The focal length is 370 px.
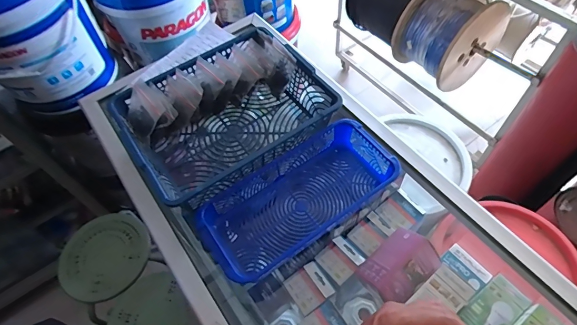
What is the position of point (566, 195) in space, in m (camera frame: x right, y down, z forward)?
(0.842, 0.099, 1.109)

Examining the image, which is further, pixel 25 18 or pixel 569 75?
pixel 569 75

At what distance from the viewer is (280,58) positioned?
60.2 centimetres

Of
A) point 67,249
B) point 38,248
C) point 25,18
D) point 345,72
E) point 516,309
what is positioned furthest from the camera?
point 345,72

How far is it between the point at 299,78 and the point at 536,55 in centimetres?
182.5

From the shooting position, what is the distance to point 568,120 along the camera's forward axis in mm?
1166

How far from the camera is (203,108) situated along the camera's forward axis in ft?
1.948

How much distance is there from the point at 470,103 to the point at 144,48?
1573mm

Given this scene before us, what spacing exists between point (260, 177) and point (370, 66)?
1.845 metres

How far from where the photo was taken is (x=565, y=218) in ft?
3.484

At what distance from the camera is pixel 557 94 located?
1134mm

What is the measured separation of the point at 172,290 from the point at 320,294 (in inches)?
27.55

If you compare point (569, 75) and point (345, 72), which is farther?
point (345, 72)

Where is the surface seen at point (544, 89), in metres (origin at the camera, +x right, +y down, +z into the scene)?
(0.808, -0.232, 1.151)

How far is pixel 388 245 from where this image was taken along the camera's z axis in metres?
0.587

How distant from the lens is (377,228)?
2.046 ft

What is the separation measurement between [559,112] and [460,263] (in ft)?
2.954

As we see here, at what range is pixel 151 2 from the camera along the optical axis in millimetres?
907

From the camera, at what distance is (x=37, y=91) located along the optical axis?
2.807 feet

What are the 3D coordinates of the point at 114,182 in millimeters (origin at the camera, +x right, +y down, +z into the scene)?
(-579, 66, 1217)

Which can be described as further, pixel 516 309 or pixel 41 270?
pixel 41 270

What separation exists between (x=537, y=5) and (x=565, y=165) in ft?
1.811

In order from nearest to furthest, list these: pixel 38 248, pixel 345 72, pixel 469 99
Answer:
pixel 38 248, pixel 469 99, pixel 345 72
